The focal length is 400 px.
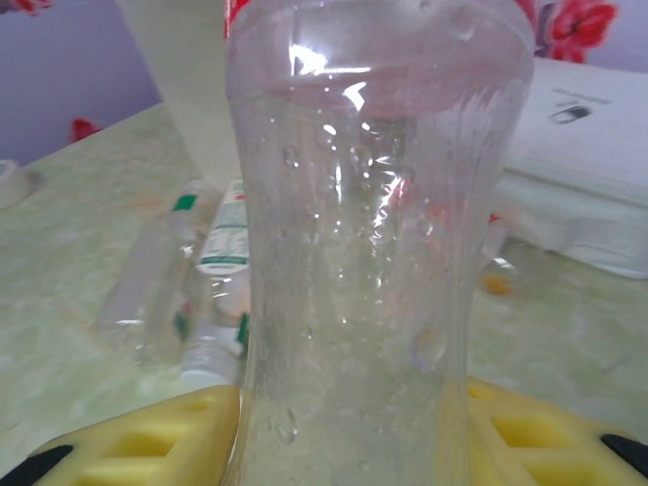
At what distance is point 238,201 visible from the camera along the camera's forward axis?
368 mm

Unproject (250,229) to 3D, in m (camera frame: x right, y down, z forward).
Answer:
(-0.067, -0.013, 0.345)

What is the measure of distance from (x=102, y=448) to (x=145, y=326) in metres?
0.259

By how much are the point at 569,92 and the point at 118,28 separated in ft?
2.281

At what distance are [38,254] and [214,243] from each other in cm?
25.5

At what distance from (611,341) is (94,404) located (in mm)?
408

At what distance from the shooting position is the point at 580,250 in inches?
13.59

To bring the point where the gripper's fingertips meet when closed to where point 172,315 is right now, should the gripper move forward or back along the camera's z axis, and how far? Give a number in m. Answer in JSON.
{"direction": "forward", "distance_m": 0.217}

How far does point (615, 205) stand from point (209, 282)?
32.8 cm

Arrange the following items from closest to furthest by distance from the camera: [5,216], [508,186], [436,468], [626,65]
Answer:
1. [436,468]
2. [508,186]
3. [626,65]
4. [5,216]

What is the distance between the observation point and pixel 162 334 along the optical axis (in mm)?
307

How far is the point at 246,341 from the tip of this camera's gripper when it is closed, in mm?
233

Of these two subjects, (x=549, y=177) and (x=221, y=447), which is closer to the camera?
(x=221, y=447)

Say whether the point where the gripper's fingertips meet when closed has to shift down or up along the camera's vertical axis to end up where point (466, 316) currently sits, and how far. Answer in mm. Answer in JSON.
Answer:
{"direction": "down", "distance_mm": 25}

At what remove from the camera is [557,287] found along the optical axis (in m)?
0.344

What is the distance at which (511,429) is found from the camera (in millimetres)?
67

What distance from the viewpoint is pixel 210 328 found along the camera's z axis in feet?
1.021

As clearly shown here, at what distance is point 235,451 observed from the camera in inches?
2.56

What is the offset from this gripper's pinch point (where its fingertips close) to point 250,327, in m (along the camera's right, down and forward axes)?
(-0.064, 0.032, 0.230)

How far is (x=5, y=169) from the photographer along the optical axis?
513 millimetres

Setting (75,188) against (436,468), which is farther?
(75,188)

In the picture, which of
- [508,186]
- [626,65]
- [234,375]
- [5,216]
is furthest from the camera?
[5,216]

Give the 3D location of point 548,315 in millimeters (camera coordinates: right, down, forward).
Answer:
(184, 59, 325)

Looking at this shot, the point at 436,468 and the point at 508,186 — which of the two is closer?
the point at 436,468

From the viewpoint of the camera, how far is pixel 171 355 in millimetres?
322

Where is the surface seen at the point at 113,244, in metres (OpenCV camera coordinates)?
(-0.240, 0.001, 0.441)

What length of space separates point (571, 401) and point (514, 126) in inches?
9.55
